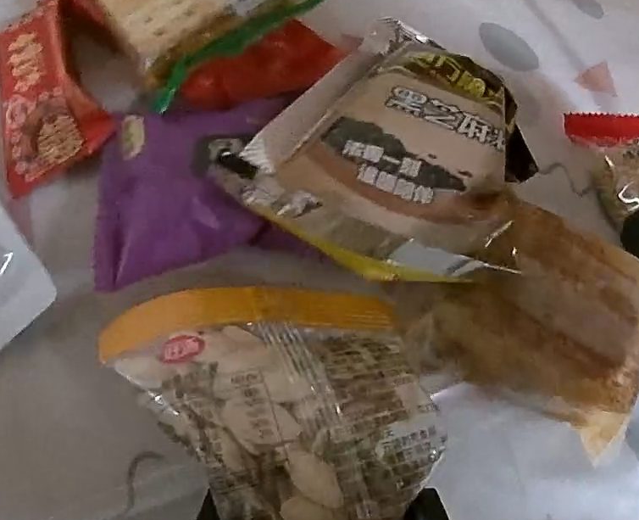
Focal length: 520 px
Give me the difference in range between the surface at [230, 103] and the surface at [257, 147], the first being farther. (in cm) about 2.1 centimeters
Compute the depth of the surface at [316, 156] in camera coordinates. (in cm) about 12.3 centimeters
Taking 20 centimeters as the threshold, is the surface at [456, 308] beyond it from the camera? no
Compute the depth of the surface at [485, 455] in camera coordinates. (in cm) about 13.8 centimeters
